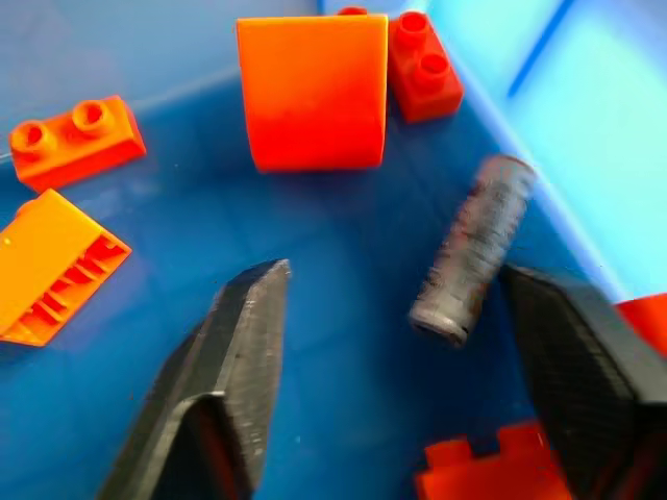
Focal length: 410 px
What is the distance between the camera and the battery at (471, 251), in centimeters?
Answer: 9.4 cm
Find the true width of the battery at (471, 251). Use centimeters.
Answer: 1.4 cm
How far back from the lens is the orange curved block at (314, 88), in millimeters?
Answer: 100 mm
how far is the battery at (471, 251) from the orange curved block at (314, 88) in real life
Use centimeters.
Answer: 5.4 cm
